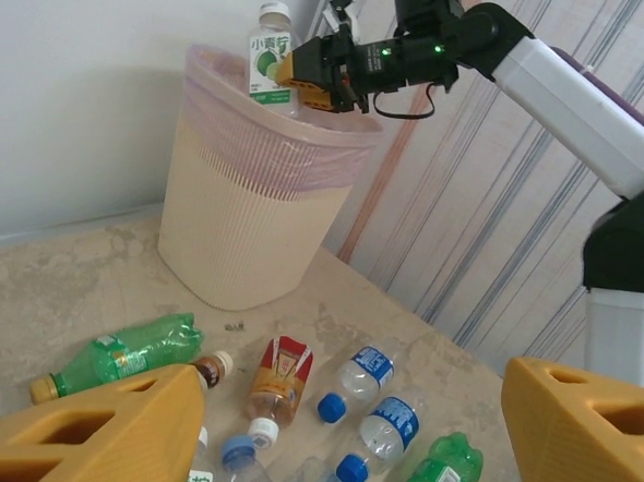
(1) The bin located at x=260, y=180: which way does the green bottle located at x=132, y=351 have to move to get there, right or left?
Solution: right
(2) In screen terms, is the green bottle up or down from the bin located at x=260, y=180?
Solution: down
